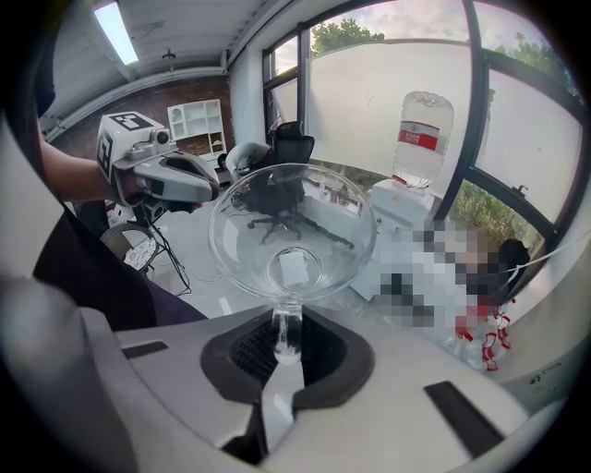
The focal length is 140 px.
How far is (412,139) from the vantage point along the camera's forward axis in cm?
43.0

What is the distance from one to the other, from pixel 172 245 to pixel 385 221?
7.431 feet

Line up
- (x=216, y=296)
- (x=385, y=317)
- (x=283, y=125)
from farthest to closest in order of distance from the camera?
(x=283, y=125) → (x=216, y=296) → (x=385, y=317)

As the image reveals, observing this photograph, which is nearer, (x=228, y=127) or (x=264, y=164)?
(x=264, y=164)

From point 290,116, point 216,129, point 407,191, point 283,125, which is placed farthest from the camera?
point 216,129

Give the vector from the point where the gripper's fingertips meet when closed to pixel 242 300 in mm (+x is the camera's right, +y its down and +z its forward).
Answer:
(-420, 477, 904)

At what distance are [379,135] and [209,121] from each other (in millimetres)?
3022

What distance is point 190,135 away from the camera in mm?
1986

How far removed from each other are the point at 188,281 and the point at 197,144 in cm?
276.5

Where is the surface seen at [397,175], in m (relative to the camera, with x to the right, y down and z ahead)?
(0.520, -0.303, 0.591)

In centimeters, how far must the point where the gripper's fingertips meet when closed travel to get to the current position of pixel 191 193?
14.3

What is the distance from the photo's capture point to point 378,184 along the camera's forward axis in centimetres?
65.3

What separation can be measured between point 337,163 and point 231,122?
268.3 cm

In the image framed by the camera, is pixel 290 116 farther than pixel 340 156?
Yes

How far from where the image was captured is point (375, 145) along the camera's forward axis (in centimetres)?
107.4

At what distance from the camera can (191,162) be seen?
0.146 metres

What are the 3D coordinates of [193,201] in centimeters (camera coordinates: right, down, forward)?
(-11.4, -3.6, 13.3)

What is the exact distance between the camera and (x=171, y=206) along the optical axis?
163mm

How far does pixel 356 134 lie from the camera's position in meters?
1.155

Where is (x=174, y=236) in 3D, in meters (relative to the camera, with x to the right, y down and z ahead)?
(-1.724, 0.025, 1.622)

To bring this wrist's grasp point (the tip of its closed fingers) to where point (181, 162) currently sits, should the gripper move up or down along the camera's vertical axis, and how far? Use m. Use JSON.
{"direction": "up", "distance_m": 0.150}

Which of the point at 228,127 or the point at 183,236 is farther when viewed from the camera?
the point at 228,127

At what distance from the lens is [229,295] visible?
1.041m

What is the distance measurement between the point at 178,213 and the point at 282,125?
230.9 cm

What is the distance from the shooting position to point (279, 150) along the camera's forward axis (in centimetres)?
135.8

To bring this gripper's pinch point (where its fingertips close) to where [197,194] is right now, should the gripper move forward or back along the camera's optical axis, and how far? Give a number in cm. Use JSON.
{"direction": "forward", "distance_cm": 2.3}

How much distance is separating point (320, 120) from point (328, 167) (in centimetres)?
58.1
